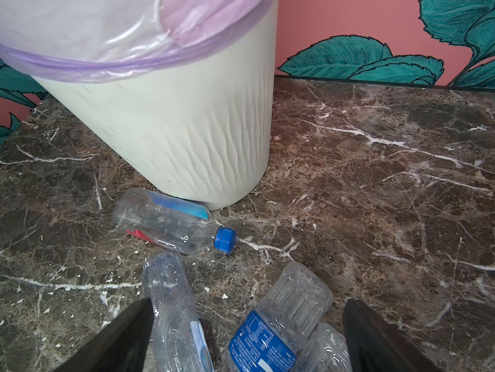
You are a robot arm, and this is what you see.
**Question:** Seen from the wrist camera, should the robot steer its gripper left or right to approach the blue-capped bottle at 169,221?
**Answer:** Left

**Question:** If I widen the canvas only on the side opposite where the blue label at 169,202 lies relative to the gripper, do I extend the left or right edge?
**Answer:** Right

